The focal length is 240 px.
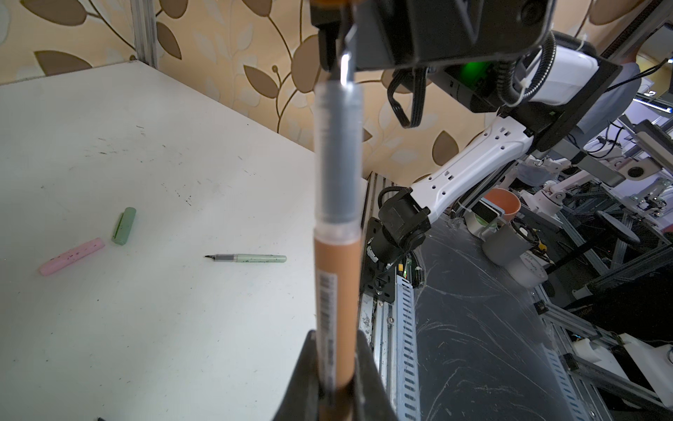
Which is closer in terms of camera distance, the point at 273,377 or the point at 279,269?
the point at 273,377

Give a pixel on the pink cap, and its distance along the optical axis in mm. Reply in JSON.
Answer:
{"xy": [72, 256], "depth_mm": 287}

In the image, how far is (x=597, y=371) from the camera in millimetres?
516

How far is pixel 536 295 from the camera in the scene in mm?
650

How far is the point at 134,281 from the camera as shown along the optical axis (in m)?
0.303

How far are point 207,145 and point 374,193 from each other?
43.1 cm

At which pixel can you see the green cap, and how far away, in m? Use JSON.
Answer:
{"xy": [123, 225], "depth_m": 0.334}

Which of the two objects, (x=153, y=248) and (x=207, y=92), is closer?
(x=153, y=248)

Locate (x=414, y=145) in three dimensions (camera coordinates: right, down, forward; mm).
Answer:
(228, -174, 681)

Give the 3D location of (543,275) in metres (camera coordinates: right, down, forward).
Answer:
(0.577, 0.171, 0.650)

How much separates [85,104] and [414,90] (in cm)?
64.2

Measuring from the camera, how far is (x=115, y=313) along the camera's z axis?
27.5 centimetres

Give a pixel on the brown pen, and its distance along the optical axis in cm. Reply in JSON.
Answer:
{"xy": [337, 291], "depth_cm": 5.6}

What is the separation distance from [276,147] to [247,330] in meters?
0.436

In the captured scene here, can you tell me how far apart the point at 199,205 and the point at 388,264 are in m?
0.370

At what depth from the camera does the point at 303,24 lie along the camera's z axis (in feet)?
1.876

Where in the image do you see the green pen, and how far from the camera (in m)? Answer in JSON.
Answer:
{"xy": [251, 258], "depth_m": 0.381}

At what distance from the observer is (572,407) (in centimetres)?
44.9

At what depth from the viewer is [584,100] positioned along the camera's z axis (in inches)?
12.49

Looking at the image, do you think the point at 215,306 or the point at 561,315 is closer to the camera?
the point at 215,306

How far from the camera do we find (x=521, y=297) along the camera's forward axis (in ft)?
2.021
